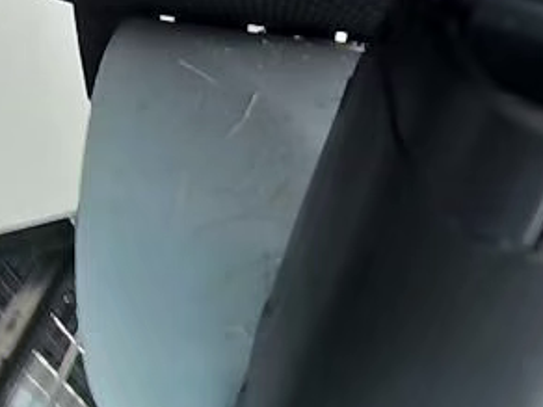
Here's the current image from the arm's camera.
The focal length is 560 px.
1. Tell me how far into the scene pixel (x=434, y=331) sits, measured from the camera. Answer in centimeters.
6 cm.
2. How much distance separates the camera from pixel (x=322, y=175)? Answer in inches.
3 in.
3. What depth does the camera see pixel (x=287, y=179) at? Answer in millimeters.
88 mm.
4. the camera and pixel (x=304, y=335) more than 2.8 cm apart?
Yes.
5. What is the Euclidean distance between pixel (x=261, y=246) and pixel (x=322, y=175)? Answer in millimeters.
24 mm.
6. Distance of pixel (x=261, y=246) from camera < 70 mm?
No.
